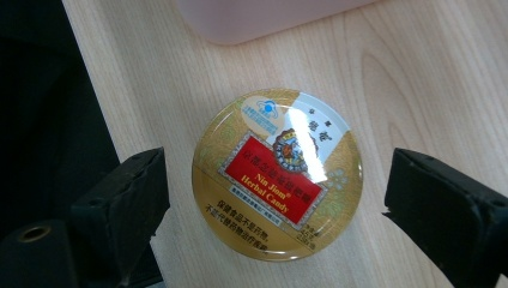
I need the width of the round candy tin at [277, 165]. Give it in inches. Reply in plain English.
=> The breadth of the round candy tin at [277, 165] is about 3 inches.
